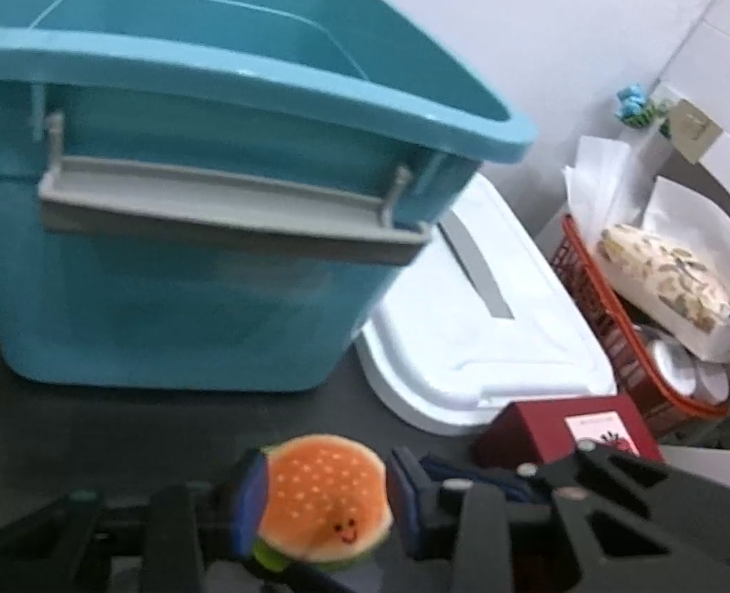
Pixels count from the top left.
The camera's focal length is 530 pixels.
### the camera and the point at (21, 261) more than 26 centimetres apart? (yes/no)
no

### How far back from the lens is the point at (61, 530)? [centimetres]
7.1 centimetres

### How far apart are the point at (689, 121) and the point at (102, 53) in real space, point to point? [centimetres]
44.0 centimetres

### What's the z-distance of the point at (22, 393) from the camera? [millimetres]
162 millimetres

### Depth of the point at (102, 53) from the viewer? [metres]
0.083 metres

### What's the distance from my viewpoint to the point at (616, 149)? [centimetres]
39.8 centimetres

